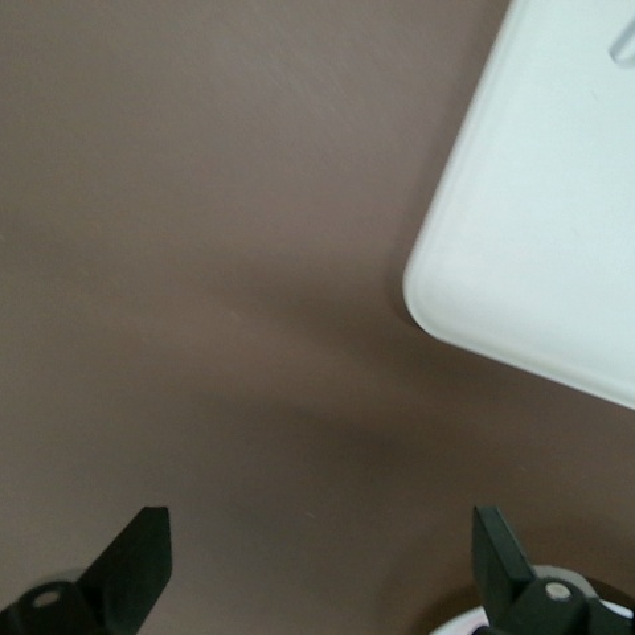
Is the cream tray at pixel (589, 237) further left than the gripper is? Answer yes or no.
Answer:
no
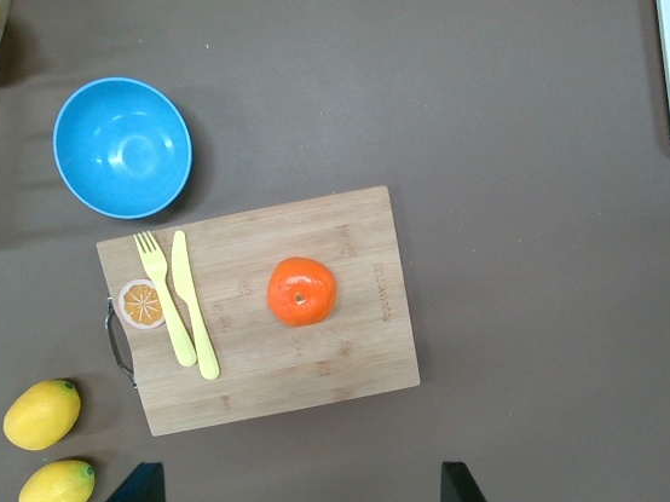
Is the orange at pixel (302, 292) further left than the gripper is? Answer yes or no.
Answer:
yes
